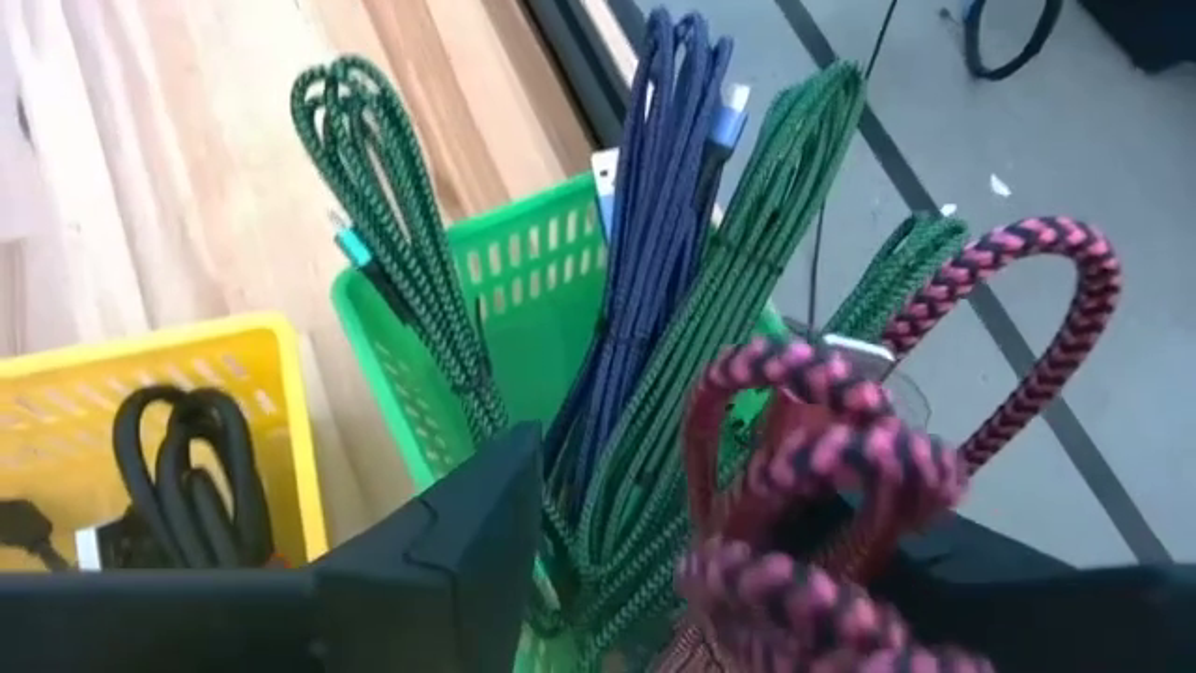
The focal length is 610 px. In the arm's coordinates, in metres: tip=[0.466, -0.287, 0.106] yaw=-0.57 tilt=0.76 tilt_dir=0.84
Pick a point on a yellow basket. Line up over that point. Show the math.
Yellow basket: at (234, 354)
Where the gripper would land: (595, 492)
Gap right in the picture ≈ -0.101 m
Gap up in the picture ≈ 0.033 m
Picture right, in the arm's axes = (cos(yaw), sin(yaw)) = (cos(-0.57), sin(-0.57)) = (0.842, -0.540)
Picture up, in the arm's axes = (-sin(yaw), cos(yaw)) = (0.540, 0.842)
Move = gap right * picture right + gap up * picture up = -0.101 * (0.842, -0.540) + 0.033 * (0.540, 0.842) = (-0.067, 0.082) m
Goal = tip + move = (0.466, -0.287) + (-0.067, 0.082) = (0.399, -0.205) m
Length of the move = sqrt((-0.067)^2 + 0.082^2) = 0.106 m
Lined up before the move (within 0.02 m)? 0.106 >= 0.02, so no
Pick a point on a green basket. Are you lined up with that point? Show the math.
Green basket: at (529, 249)
Where the gripper would land: (595, 492)
Gap right in the picture ≈ -0.022 m
Gap up in the picture ≈ 0.079 m
Picture right, in the arm's axes = (cos(yaw), sin(yaw)) = (cos(-0.57), sin(-0.57)) = (0.842, -0.540)
Picture up, in the arm's axes = (-sin(yaw), cos(yaw)) = (0.540, 0.842)
Move = gap right * picture right + gap up * picture up = -0.022 * (0.842, -0.540) + 0.079 * (0.540, 0.842) = (0.024, 0.078) m
Goal = tip + move = (0.466, -0.287) + (0.024, 0.078) = (0.490, -0.209) m
Length of the move = sqrt(0.024^2 + 0.078^2) = 0.082 m
Lined up (within 0.02 m)? 0.082 >= 0.02, so no
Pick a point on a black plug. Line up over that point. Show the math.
Black plug: at (30, 524)
Where the gripper would land: (595, 492)
Gap right in the picture ≈ -0.158 m
Gap up in the picture ≈ -0.010 m
Picture right, in the arm's axes = (cos(yaw), sin(yaw)) = (cos(-0.57), sin(-0.57)) = (0.842, -0.540)
Picture up, in the arm's axes = (-sin(yaw), cos(yaw)) = (0.540, 0.842)
Move = gap right * picture right + gap up * picture up = -0.158 * (0.842, -0.540) + (-0.010) * (0.540, 0.842) = (-0.138, 0.077) m
Goal = tip + move = (0.466, -0.287) + (-0.138, 0.077) = (0.328, -0.210) m
Length of the move = sqrt((-0.138)^2 + 0.077^2) = 0.158 m
Lined up before the move (within 0.02 m)? 0.158 >= 0.02, so no
